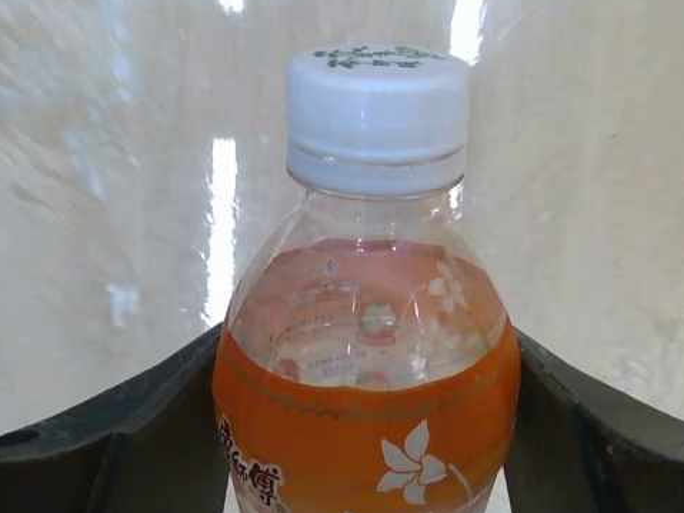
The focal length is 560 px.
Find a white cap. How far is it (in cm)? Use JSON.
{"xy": [377, 115], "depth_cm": 9.1}
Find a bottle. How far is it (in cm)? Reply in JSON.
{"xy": [369, 457], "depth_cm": 9.6}
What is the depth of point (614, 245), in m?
0.238
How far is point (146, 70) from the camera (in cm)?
22.3
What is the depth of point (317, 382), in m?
0.095
